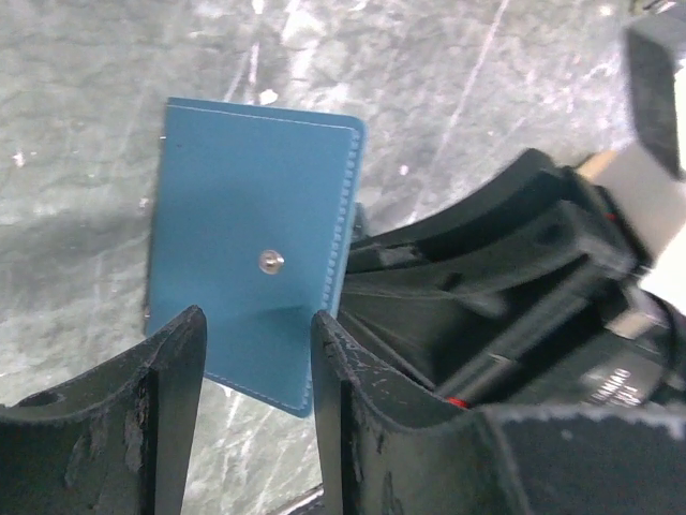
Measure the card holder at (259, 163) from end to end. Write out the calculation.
Physical span ≈ 10.3 cm
Edges: (234, 388), (267, 107)
Apparent span = √((267 − 234)² + (388 − 107)²) = 283 px
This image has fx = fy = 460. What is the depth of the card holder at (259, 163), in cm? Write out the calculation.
Depth = focal length × physical span / apparent span = 460 × 10.3 / 283 = 16.7 cm
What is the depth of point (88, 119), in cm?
16.4
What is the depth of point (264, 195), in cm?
16.0
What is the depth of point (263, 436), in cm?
27.5
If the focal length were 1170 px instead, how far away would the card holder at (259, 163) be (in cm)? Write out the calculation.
Depth = focal length × physical span / apparent span = 1170 × 10.3 / 283 = 42.6 cm
